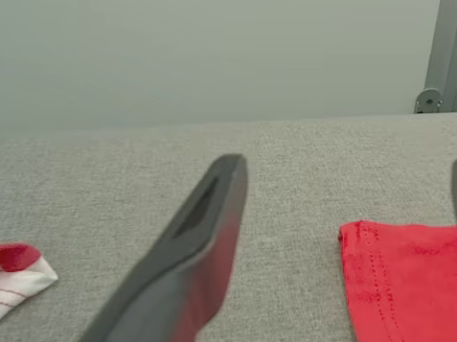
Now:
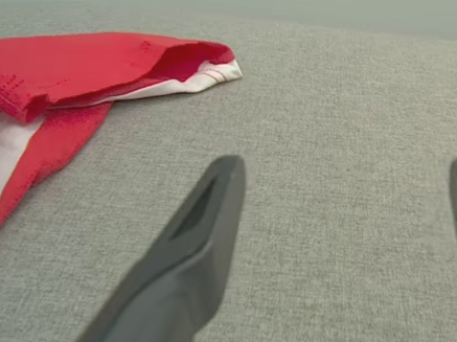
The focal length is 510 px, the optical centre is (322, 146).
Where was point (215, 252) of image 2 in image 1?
on the gripper
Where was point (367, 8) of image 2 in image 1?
[258, 66]
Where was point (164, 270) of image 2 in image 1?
on the gripper
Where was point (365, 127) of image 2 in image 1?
out of view
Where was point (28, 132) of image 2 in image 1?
out of view
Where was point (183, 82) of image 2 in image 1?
out of view
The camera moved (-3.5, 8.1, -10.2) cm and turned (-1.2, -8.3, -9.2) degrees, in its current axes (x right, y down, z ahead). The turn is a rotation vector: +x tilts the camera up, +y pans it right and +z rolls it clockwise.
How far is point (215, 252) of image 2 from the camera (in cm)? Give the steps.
Match in image 1: it moves with the camera, so can't triangulate
Depth by eye ≈ 8.2 cm
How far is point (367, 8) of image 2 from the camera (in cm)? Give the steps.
Match in image 1: (258, 66)
Lens distortion: small
Without the rotation = (258, 66) rotated by (1.2, 8.3, 9.2) degrees = (346, 52)
Disparity in y = 52 − 8 = 44 px
Pixels from centre = 52 − 146 = -94 px
Depth = (focal length × move down − pixels from centre × move ahead) ÷ disparity = (510 × 8.1 − (-94) × (-10.2)) ÷ 44 = (4131 − 958.8) ÷ 44 = 3172.2 ÷ 44 = 72.1 cm
